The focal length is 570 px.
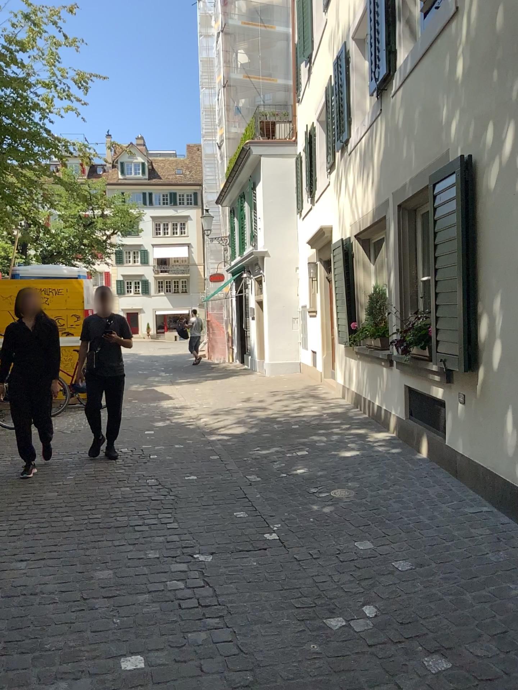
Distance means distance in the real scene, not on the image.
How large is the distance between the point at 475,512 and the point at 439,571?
906 millimetres

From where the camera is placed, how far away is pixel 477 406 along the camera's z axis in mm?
4191

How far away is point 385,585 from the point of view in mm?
2893

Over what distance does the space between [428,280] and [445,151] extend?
1.00m

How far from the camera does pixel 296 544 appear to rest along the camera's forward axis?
347 cm

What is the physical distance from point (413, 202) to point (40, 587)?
159 inches

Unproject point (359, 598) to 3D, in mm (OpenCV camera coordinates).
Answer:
(476, 1233, 2773)

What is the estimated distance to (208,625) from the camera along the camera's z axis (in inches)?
99.7

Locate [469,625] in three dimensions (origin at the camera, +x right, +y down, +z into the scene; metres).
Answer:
(0.91, 1.22, 2.49)

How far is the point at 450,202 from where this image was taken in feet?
13.8

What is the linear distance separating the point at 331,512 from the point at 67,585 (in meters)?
1.82

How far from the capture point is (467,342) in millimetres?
4191

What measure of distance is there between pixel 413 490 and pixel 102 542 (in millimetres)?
2244

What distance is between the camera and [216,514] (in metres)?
4.04

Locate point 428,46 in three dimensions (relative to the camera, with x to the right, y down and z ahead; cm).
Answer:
(140, -246, 476)

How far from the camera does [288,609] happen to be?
269cm

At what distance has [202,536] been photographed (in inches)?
143
